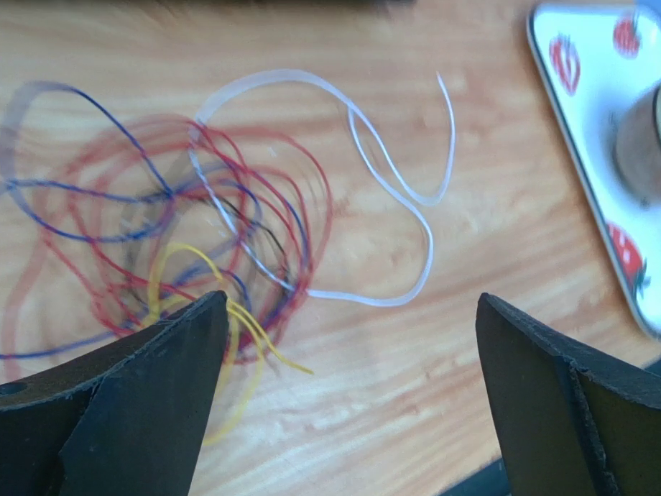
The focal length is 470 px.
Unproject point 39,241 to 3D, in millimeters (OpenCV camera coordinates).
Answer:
(-153, -3, 251)

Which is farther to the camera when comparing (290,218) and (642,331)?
(642,331)

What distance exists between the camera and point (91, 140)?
0.273 meters

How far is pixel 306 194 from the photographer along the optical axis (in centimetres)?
32.1

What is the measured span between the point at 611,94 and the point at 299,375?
18.13 inches

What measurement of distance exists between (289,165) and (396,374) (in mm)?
159

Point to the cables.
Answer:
(157, 233)

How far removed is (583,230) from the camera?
0.428m

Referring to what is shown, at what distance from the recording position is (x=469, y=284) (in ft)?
1.175

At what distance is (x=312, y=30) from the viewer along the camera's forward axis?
35.7 cm

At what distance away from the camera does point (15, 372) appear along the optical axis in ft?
0.763

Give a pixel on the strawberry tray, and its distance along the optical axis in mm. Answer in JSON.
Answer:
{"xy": [583, 147], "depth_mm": 446}

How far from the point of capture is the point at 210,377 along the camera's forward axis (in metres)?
0.133

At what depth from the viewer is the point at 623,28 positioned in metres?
0.540

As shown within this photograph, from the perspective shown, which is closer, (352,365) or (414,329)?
(352,365)

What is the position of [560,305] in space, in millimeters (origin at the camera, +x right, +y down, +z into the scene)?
(199, 49, 392)

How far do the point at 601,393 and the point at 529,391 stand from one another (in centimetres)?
3.0

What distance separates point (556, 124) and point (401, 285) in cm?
25.7
